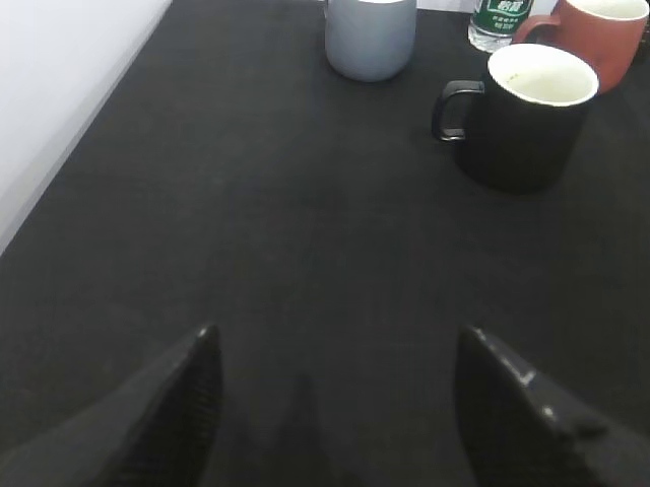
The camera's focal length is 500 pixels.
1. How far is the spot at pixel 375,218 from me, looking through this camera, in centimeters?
37.6 cm.
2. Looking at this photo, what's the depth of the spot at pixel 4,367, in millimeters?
The camera is 288 mm from the spot at pixel 4,367.
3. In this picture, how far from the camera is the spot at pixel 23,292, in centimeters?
32.1 cm, roughly.
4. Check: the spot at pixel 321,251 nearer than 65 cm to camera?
yes
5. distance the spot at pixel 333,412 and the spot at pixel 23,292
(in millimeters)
Roughly 211 mm.
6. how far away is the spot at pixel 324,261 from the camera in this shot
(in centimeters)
The spot at pixel 324,261 sits about 34.7 cm away.
